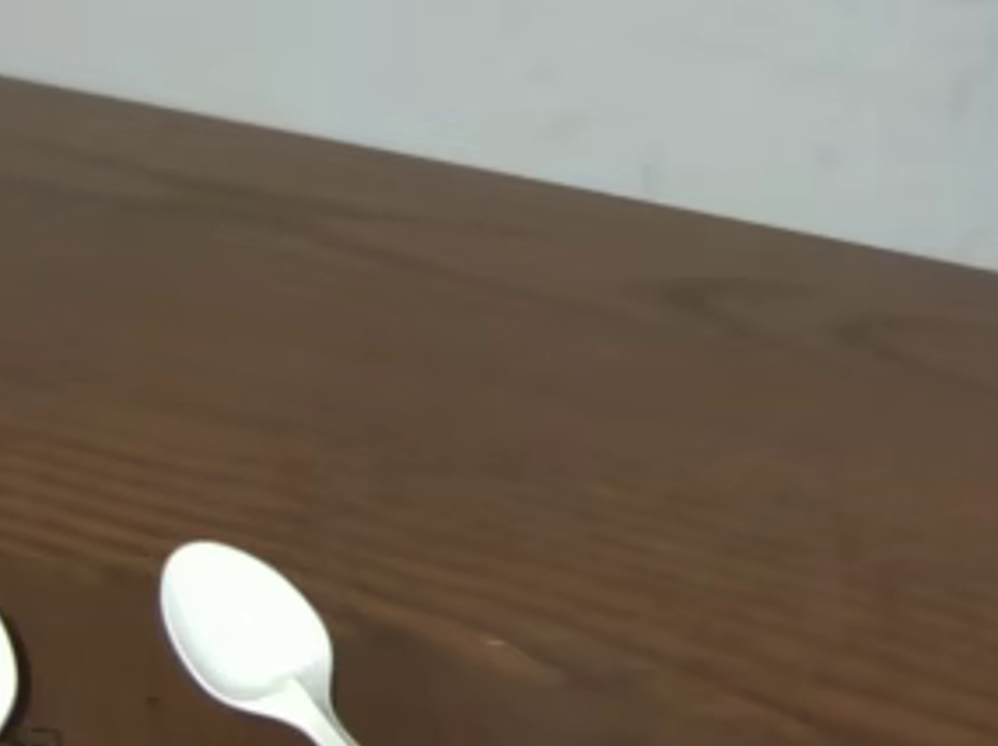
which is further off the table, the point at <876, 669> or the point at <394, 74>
point at <394, 74>
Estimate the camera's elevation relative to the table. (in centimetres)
24.2
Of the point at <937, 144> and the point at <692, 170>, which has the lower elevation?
point at <692, 170>
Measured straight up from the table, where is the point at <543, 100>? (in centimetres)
4.5
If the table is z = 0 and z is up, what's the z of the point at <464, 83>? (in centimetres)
4.6
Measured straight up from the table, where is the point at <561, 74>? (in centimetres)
6.1
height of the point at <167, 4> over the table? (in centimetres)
5.7
